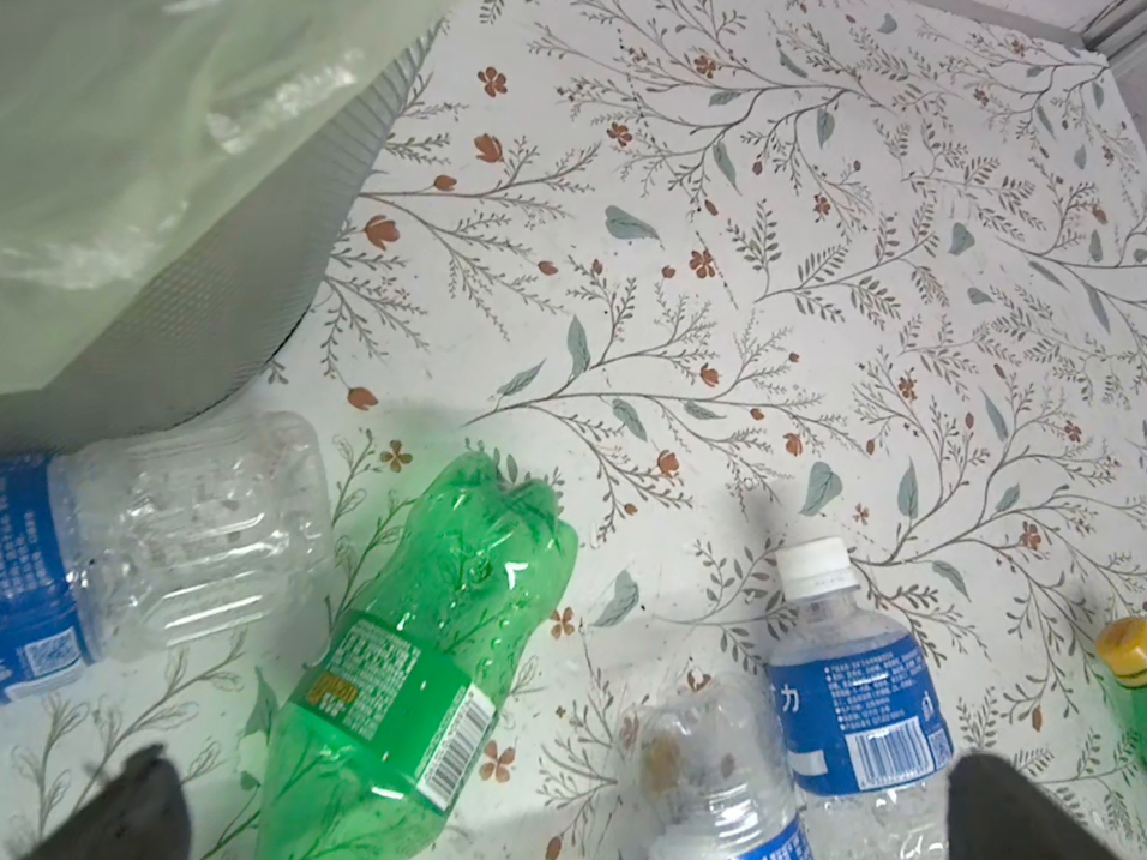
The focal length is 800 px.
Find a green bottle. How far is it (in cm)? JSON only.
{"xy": [385, 721], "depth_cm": 23.4}
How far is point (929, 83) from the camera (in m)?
0.568
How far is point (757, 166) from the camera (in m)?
0.465
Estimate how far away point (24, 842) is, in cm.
23.7
